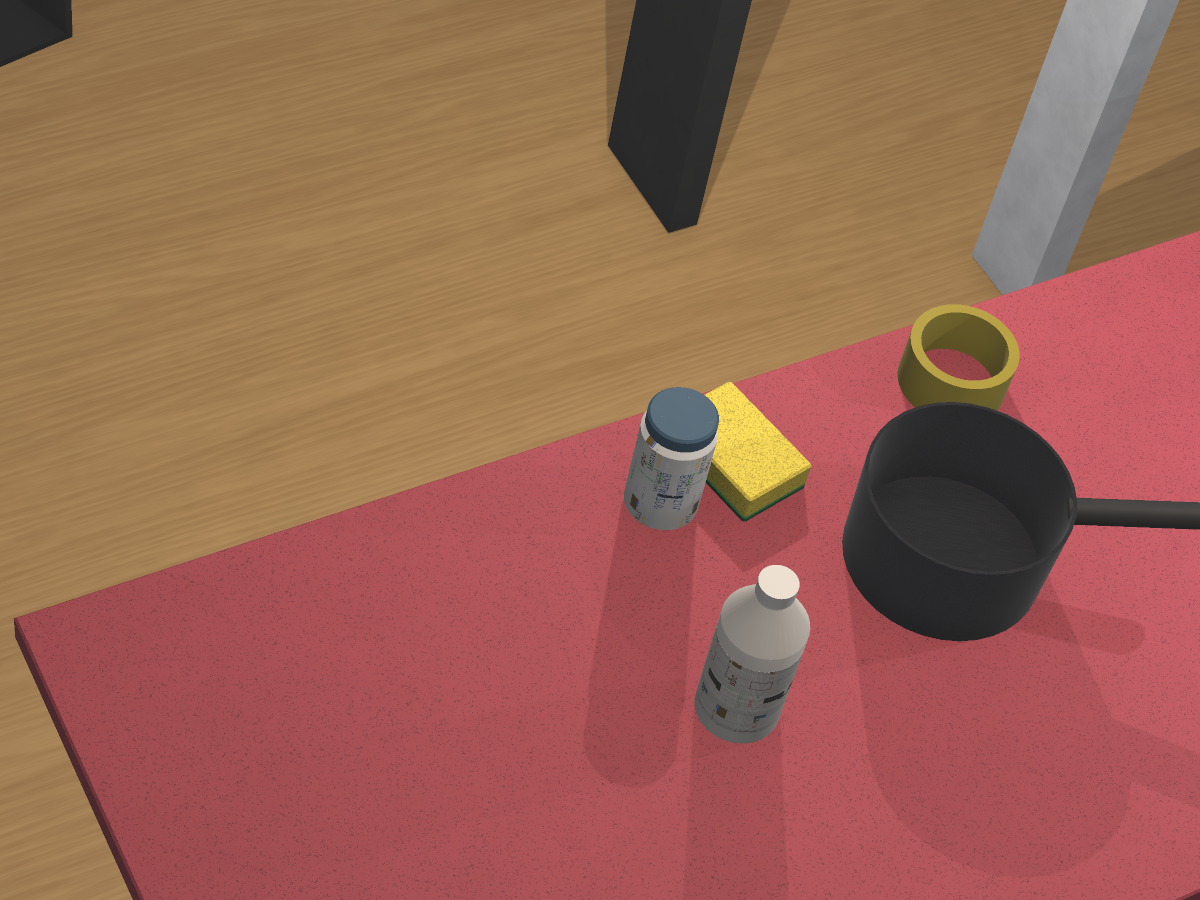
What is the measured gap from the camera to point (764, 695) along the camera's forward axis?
1.830 m

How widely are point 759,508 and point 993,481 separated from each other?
0.200m

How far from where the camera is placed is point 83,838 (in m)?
2.799

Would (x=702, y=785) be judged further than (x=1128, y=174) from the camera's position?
No

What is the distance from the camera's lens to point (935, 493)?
205.5 cm

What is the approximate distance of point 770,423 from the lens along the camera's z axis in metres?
2.042

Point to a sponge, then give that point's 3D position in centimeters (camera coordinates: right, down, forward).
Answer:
(751, 457), at (12.3, 0.6, 201.6)

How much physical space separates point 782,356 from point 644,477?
1.469 metres

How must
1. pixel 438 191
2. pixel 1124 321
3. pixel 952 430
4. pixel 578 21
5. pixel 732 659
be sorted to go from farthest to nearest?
pixel 578 21 > pixel 438 191 > pixel 1124 321 > pixel 952 430 > pixel 732 659

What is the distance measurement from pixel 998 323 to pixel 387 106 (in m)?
1.650

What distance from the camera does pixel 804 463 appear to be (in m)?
2.020

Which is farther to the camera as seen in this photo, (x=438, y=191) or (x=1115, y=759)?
(x=438, y=191)

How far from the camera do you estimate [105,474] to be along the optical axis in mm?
3116

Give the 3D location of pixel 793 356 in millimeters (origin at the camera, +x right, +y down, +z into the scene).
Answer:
(265, -128, 3399)

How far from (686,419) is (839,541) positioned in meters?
0.187

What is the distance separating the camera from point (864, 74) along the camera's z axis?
377.6cm

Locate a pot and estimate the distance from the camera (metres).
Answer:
(970,518), 2.044 metres

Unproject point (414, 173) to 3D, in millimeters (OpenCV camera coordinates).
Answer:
(-262, -391, 3515)

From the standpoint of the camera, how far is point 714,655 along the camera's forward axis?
1.831m
